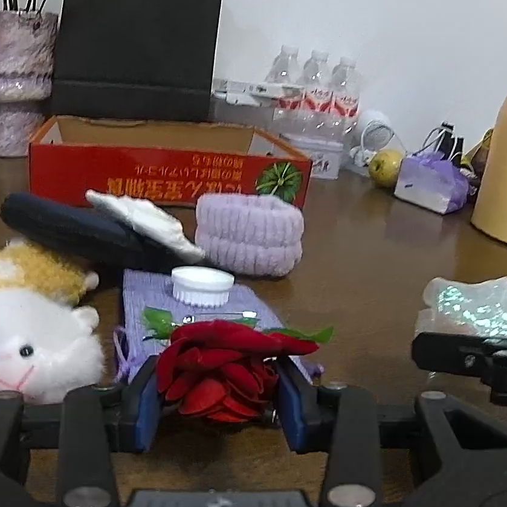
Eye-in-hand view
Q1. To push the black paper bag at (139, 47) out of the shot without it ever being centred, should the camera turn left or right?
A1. right

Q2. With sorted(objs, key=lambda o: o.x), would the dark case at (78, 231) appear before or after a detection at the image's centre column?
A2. before

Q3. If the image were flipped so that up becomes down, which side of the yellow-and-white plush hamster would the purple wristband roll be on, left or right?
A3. right

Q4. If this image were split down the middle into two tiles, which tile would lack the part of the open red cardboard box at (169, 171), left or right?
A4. right

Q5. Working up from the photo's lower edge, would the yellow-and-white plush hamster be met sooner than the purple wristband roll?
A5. yes

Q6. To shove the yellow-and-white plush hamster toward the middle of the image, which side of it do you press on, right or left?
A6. left

